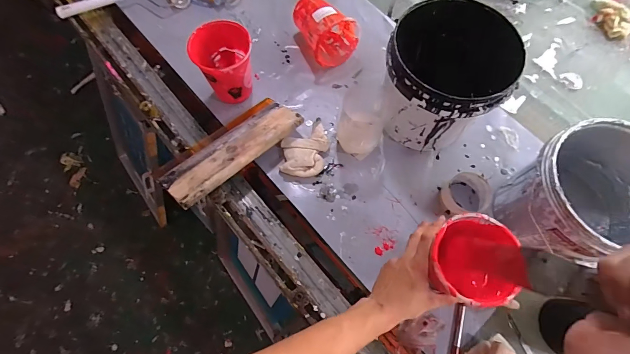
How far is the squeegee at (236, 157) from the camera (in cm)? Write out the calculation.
Edges: (170, 195), (291, 109)
Real span: about 28.7 cm
Span in the image = sqrt((291 - 170)^2 + (195 - 109)^2) = 148 px
Focal length: about 330 px
Distance from the camera = focal length * real span / span in the image = 330 * 28.7 / 148 = 64.0 cm
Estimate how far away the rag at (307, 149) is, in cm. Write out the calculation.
Edges: (316, 119), (316, 175)
Real span: about 11.4 cm
Span in the image = 175 - 119 = 56 px
Distance from the camera = focal length * real span / span in the image = 330 * 11.4 / 56 = 67.2 cm
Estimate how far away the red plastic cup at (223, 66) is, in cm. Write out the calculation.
Edges: (226, 20), (226, 103)
Real span: about 16.7 cm
Span in the image = 103 - 20 = 83 px
Distance from the camera = focal length * real span / span in the image = 330 * 16.7 / 83 = 66.4 cm
